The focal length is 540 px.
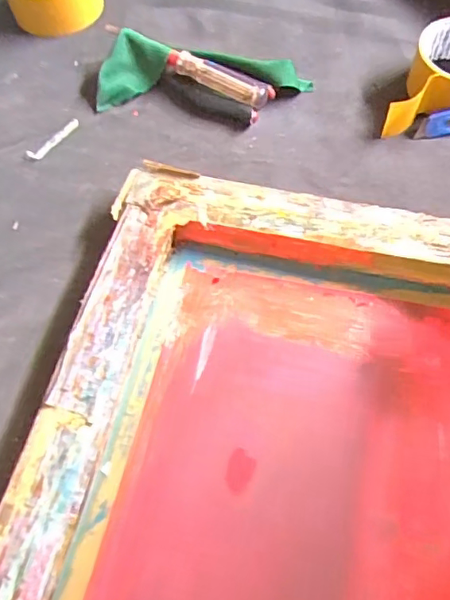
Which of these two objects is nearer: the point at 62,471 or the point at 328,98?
the point at 62,471

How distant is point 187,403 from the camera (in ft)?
1.262

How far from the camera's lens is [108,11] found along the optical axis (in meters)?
0.549

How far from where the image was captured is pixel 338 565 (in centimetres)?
34.1

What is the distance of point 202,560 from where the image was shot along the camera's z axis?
347mm

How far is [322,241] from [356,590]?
22.9cm

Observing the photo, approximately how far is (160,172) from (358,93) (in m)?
0.205

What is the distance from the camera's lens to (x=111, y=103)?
0.491m

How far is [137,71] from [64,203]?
14.0 centimetres

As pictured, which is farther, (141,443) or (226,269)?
(226,269)

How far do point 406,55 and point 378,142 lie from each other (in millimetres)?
111

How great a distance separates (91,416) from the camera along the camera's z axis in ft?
1.142

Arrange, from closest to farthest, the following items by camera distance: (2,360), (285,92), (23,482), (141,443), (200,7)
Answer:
(23,482) < (141,443) < (2,360) < (285,92) < (200,7)

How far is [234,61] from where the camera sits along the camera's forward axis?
47.2 centimetres

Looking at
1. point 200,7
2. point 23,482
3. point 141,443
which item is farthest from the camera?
point 200,7

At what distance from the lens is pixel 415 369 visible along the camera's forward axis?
384 mm

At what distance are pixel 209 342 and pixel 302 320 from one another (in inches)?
2.82

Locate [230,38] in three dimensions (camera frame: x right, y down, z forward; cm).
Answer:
(0.5, -26.0, 52.1)

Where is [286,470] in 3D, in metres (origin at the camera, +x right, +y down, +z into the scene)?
(0.042, 0.114, 0.366)

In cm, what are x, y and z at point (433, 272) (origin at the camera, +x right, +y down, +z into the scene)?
(15.4, -2.1, 39.1)

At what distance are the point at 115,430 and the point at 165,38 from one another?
0.379m

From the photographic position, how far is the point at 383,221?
0.396 metres

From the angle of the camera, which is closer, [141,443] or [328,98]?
[141,443]
